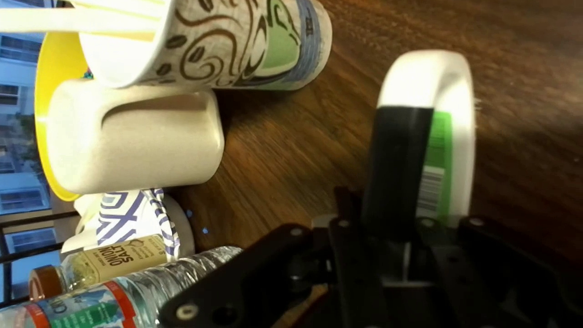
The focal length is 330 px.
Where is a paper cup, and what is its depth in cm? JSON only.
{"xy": [229, 43], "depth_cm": 14.8}
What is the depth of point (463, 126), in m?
0.139
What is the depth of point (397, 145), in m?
0.116
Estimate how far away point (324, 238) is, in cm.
12.0
